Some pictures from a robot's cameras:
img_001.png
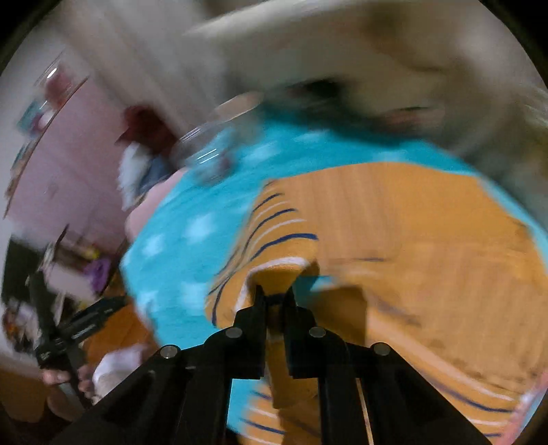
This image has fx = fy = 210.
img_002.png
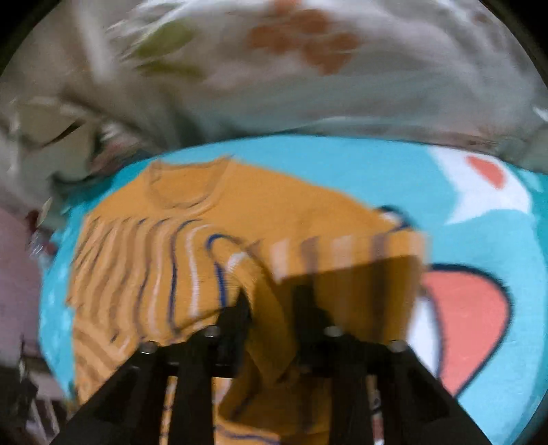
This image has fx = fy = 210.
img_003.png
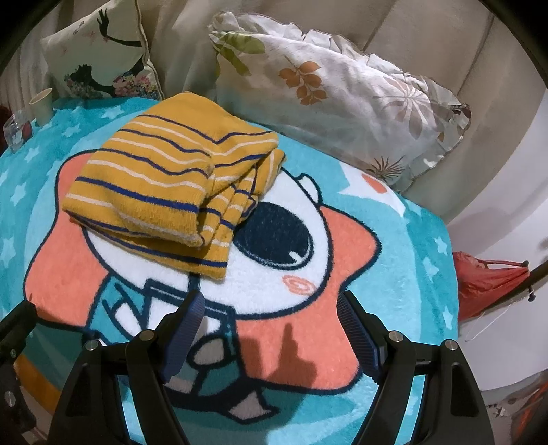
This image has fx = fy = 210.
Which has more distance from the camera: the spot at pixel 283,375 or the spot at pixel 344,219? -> The spot at pixel 344,219, it's more distant.
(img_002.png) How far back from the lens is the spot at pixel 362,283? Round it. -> 11 cm from the camera.
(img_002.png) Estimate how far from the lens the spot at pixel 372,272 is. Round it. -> 11 cm from the camera.
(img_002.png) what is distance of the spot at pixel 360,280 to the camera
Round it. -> The spot at pixel 360,280 sits about 11 cm away.
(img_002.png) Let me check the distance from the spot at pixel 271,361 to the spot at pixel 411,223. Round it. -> ~13 cm
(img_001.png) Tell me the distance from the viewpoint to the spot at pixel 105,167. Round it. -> It's roughly 111 cm from the lens.
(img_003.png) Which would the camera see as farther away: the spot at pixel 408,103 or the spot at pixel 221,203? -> The spot at pixel 408,103, I'd say.
